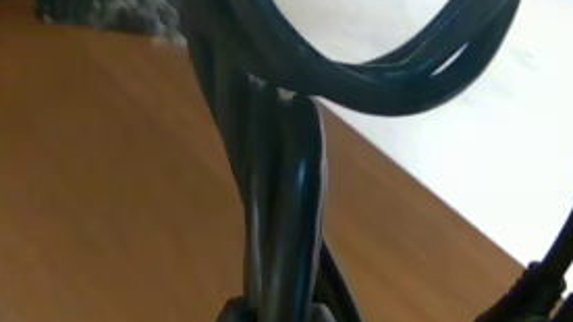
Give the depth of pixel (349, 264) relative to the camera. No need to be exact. ~0.62m.
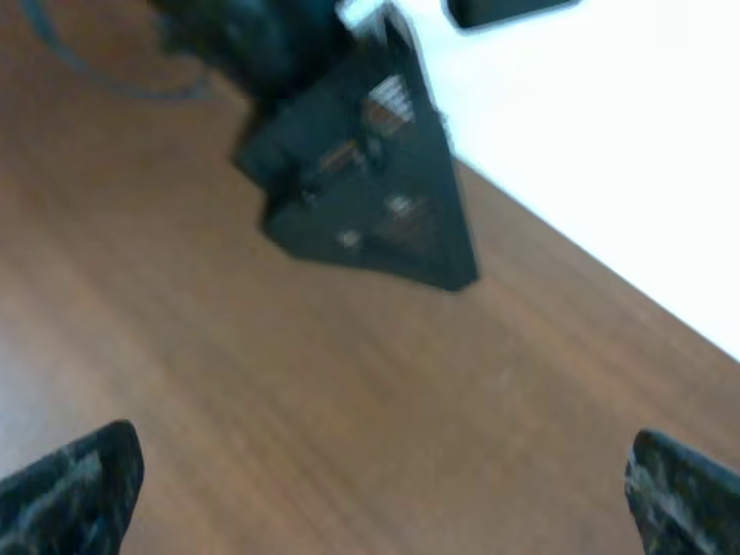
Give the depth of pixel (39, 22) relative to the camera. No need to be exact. ~0.73m.
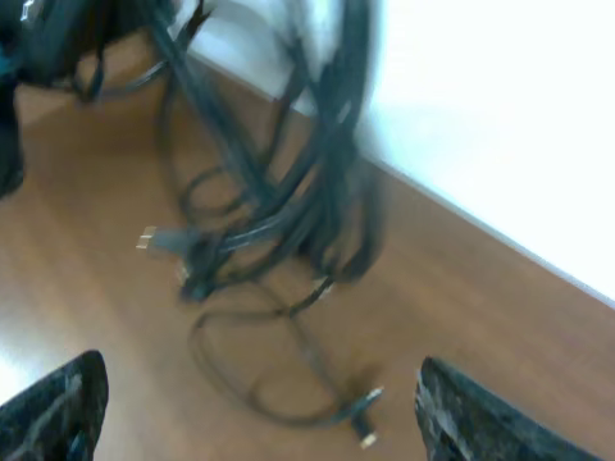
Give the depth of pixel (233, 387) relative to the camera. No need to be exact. ~0.45m.
